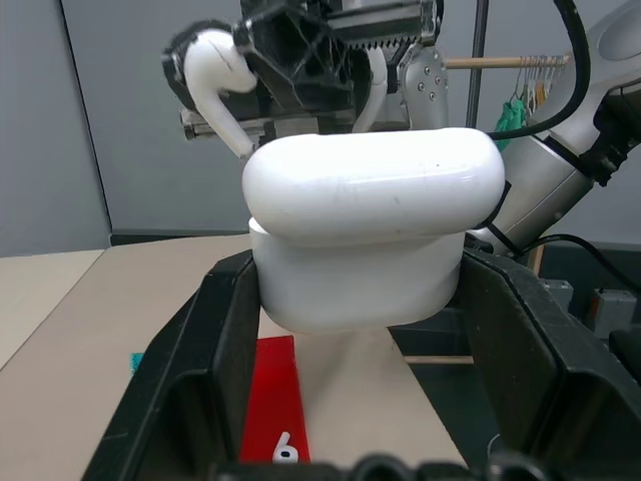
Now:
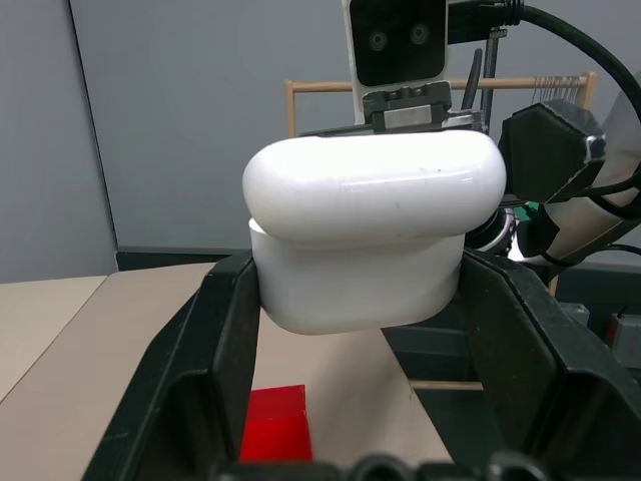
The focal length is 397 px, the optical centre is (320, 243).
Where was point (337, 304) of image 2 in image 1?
moved
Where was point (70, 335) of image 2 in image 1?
[70, 303]
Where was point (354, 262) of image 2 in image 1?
moved
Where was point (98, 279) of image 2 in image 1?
[93, 254]
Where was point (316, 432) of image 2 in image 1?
[304, 379]
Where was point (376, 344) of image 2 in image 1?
hidden
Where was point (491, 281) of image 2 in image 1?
on the gripper
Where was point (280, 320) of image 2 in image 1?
on the gripper
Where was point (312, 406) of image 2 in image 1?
[301, 358]
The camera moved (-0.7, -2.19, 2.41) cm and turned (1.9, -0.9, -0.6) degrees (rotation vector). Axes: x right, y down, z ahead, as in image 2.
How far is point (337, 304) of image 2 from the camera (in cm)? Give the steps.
In image 1: it moved, so can't triangulate
Depth by eye ≈ 8.9 cm
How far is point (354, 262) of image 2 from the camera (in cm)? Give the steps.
In image 1: it moved, so can't triangulate
Depth by eye ≈ 8.5 cm
